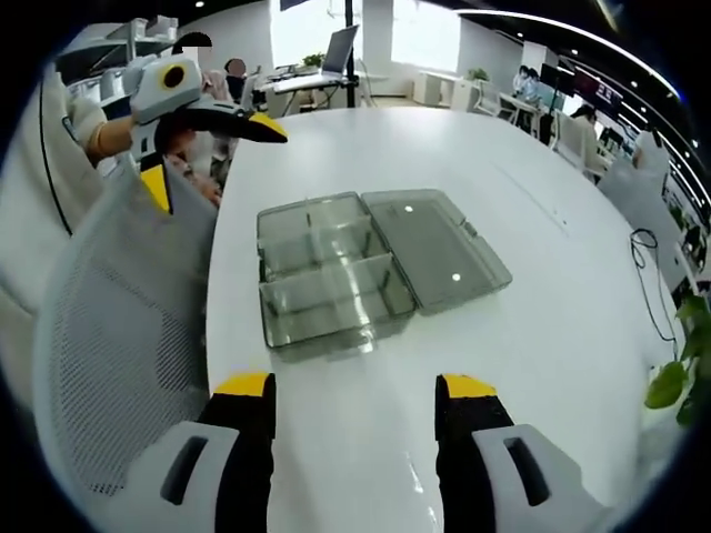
For this image, determine the depth of pixel column 437, row 164. Report lengths in m. A rough figure will do.
0.40 m
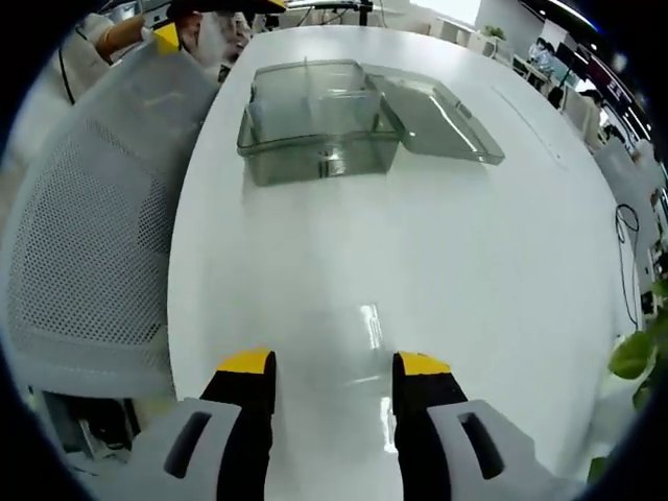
For this image, determine the depth of pixel column 451, row 176. Report lengths in m. A rough figure will do.
0.18 m
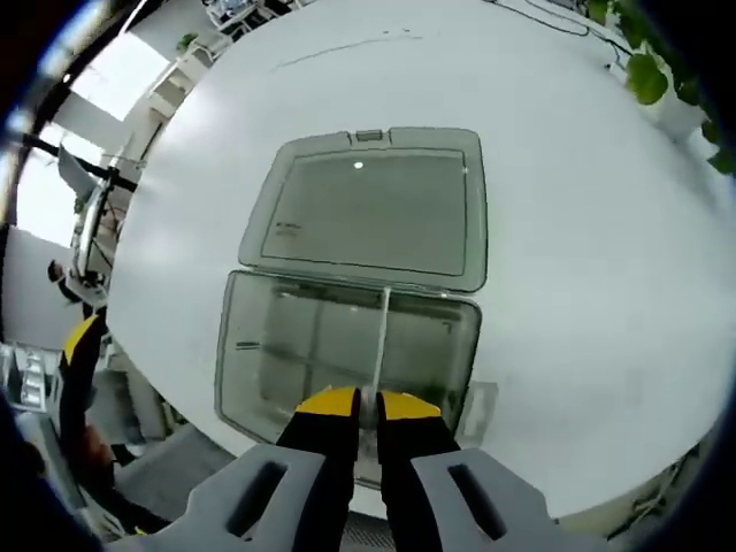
For this image, determine the depth of pixel column 484, row 122. Report lengths in m. A rough figure will do.
0.17 m
